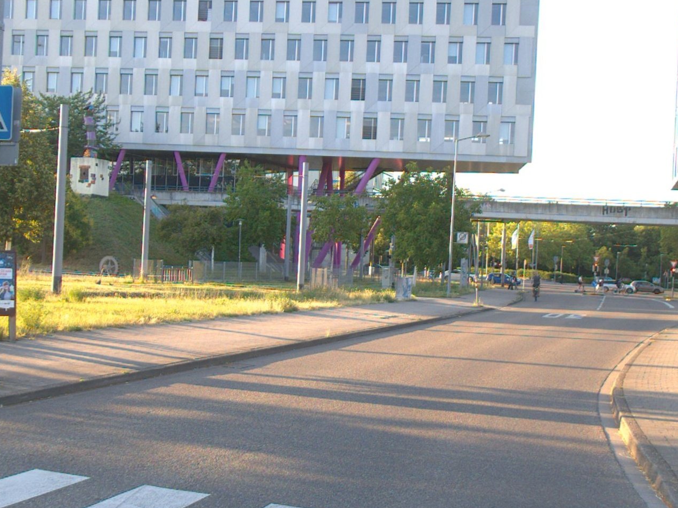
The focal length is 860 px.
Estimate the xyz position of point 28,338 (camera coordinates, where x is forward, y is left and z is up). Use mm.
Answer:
(13582, 4992, -1290)

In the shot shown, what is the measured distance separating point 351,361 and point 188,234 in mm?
46998

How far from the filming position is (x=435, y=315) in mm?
28384

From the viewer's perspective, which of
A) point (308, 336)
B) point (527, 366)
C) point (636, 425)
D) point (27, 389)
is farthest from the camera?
point (308, 336)

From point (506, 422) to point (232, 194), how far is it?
61.9m

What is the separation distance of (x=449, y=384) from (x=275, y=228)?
54.2 metres

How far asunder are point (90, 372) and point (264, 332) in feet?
23.7

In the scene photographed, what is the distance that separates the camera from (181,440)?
7.31m

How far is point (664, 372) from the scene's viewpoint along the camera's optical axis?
1295 cm

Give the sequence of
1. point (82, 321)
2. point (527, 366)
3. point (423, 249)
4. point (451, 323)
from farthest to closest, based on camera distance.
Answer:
1. point (423, 249)
2. point (451, 323)
3. point (82, 321)
4. point (527, 366)

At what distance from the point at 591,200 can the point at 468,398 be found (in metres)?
62.4

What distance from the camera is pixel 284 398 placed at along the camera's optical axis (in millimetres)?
9819

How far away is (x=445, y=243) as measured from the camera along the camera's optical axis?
5617cm

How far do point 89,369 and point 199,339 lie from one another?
176 inches

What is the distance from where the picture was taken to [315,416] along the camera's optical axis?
8802 millimetres

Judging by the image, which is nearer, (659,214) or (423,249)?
(423,249)

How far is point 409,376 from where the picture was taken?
40.8 ft

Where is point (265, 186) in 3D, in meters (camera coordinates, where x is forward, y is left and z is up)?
(70.27, 6.03, 5.24)

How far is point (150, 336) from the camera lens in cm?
1509

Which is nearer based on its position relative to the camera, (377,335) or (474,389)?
(474,389)

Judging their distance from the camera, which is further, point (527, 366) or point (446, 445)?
point (527, 366)

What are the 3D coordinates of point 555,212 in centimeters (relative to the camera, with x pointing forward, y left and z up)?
(7033, -1742, 318)

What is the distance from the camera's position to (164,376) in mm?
11495
